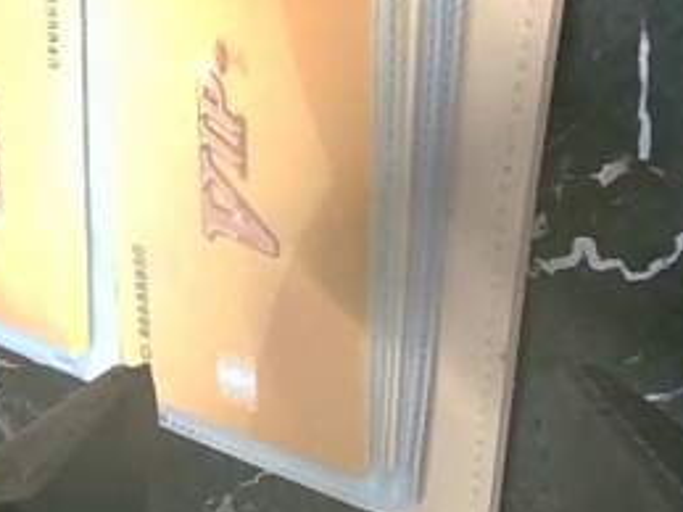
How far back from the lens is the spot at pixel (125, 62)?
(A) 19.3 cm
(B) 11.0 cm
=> (A) 19.3 cm
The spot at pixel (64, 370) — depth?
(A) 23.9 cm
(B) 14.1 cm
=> (A) 23.9 cm
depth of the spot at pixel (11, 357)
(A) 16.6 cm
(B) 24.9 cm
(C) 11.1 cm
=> (B) 24.9 cm
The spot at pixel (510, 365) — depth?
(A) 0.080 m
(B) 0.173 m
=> (B) 0.173 m
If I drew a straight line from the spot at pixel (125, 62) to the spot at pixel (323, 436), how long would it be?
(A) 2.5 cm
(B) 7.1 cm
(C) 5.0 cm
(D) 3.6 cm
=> (B) 7.1 cm
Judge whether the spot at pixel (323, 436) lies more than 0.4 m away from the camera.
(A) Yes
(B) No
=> (B) No
